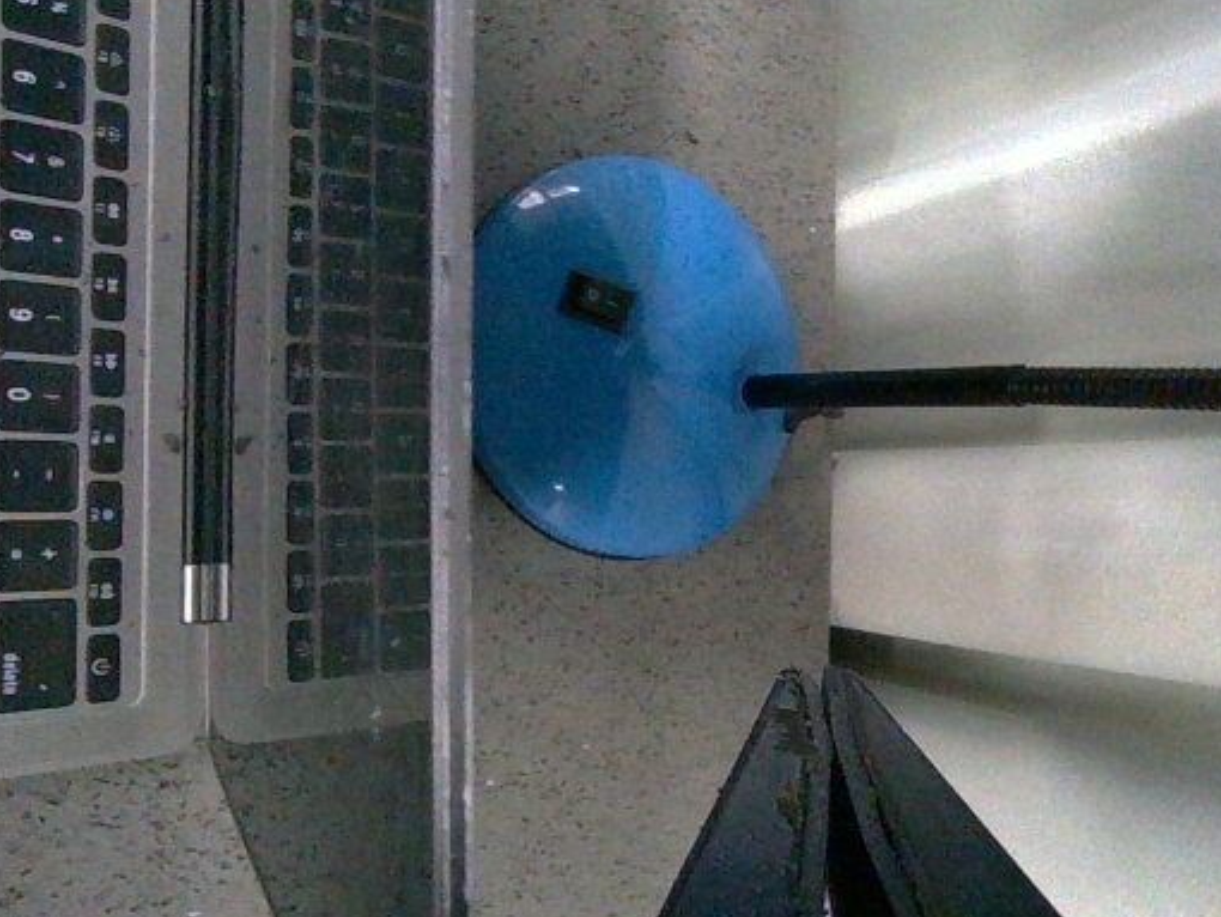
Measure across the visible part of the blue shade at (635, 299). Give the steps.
Actual size ≈ 13.8 cm
Edges: (635, 159), (635, 556)
Apparent size = 556 − 159 = 397 px
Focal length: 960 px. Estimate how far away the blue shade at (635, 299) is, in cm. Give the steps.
Distance = focal length × actual size / apparent size = 960 × 13.8 / 397 = 33.4 cm
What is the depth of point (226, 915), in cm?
25.9
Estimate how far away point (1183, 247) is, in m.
0.29
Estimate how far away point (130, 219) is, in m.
0.24
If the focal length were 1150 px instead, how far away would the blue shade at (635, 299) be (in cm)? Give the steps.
Distance = focal length × actual size / apparent size = 1150 × 13.8 / 397 = 40.0 cm
